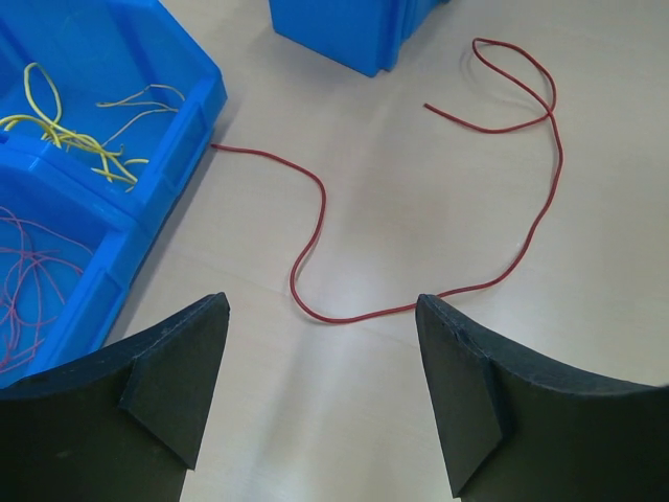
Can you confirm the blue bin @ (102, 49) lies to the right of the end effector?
no

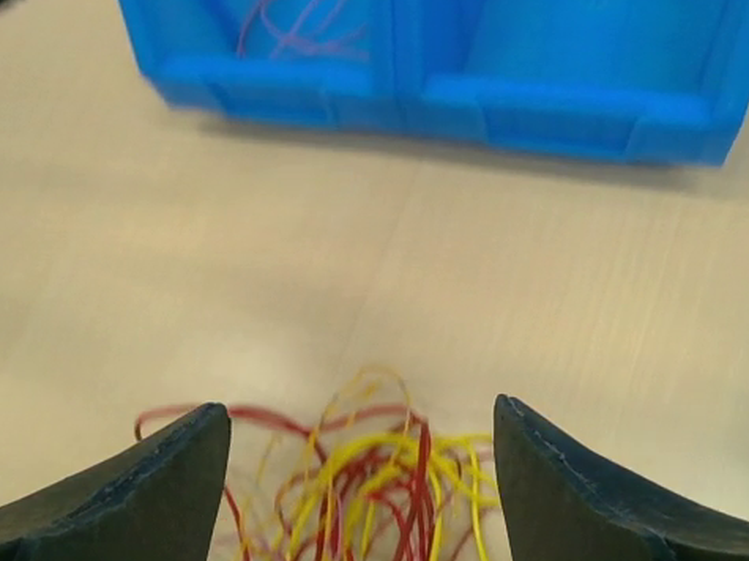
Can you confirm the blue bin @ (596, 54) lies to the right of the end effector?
yes

